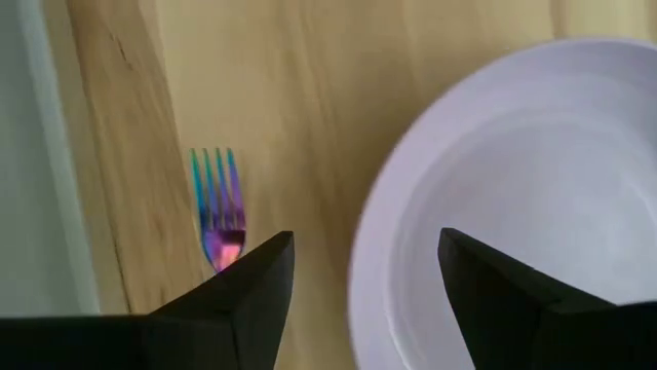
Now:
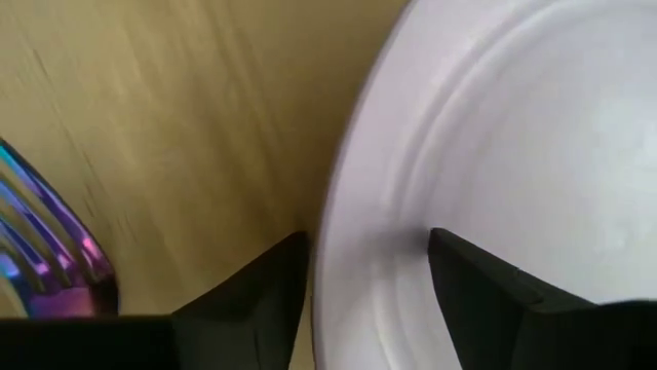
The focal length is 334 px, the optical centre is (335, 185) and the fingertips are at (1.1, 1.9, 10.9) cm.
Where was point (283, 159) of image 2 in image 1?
[340, 160]
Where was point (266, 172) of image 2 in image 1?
[329, 164]
